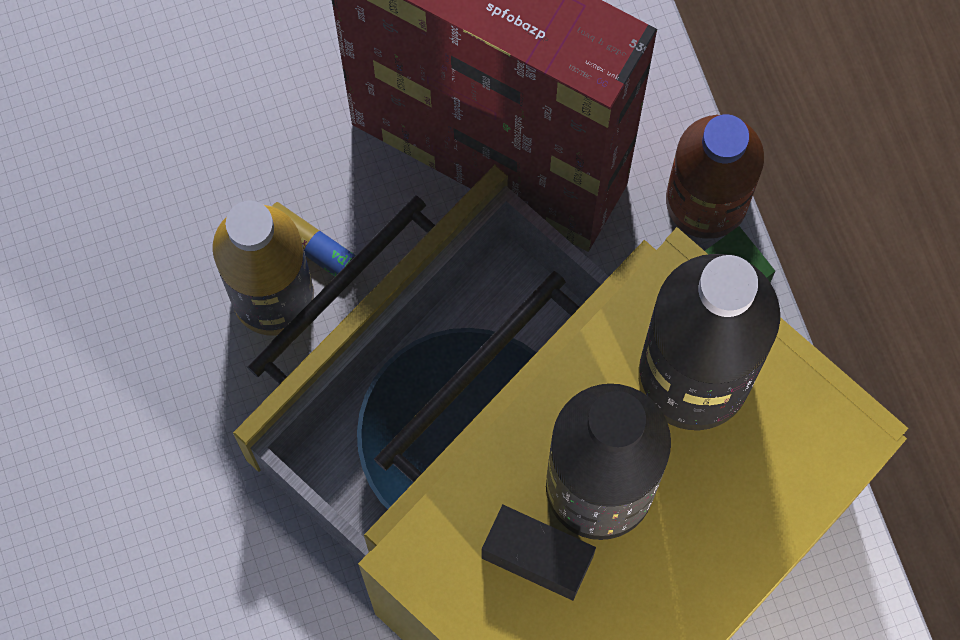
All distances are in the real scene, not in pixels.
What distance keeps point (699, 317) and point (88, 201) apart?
0.599 m

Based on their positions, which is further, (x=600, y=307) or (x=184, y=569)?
(x=184, y=569)

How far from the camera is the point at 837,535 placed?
1.613 meters

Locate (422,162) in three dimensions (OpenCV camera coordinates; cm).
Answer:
(-4.2, -11.4, 168.2)

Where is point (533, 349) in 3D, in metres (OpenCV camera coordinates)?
(0.038, 0.021, 1.634)

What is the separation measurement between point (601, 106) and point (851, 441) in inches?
9.90

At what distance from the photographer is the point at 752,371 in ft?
4.214

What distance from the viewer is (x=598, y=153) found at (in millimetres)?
1460

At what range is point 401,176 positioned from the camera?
168.1 centimetres

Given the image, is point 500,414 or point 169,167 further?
point 169,167

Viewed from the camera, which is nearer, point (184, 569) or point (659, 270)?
point (659, 270)

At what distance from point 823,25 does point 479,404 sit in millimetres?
916

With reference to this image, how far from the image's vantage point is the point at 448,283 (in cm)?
162.5

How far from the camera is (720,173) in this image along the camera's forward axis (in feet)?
5.123

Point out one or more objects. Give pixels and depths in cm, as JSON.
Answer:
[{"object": "block", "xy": [537, 552], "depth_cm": 134.7}]

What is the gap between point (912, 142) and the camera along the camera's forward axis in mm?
2351

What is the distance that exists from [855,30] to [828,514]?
1.090 m

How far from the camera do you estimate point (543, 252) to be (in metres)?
1.617
